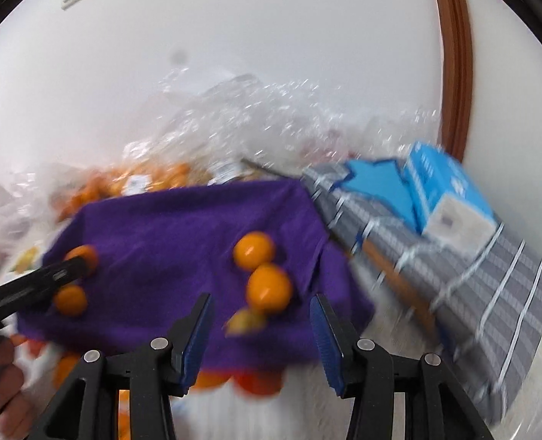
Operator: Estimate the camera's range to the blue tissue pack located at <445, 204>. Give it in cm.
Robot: In this image, the depth of the blue tissue pack located at <445, 204> is roughly 17.8 cm.
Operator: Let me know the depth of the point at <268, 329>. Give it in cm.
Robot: The depth at the point at <268, 329> is 13.0 cm.
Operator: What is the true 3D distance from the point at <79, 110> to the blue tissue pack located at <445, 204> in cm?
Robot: As the crow flies, the point at <79, 110> to the blue tissue pack located at <445, 204> is 63.3 cm.
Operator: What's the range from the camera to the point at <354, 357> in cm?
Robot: The range from the camera to the point at <354, 357> is 6.8 cm.
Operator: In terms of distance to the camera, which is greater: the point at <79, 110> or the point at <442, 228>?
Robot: Comparing how far the point at <79, 110> and the point at <442, 228> are from the camera, the farther is the point at <79, 110>.
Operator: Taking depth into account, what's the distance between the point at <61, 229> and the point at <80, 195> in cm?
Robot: A string stretched from the point at <61, 229> to the point at <80, 195> would measure 7.4 cm.
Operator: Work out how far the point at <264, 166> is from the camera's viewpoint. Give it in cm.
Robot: The z-distance from the camera to the point at <264, 166> is 33.6 cm.
